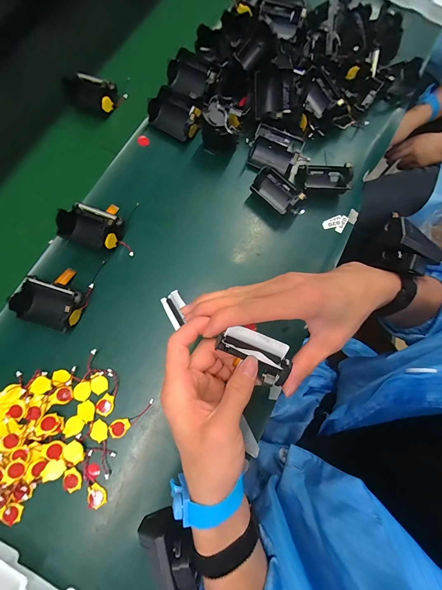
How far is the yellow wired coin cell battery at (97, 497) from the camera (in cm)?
31.3
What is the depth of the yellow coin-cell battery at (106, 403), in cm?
33.4
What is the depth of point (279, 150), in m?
0.403
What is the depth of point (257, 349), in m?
0.236
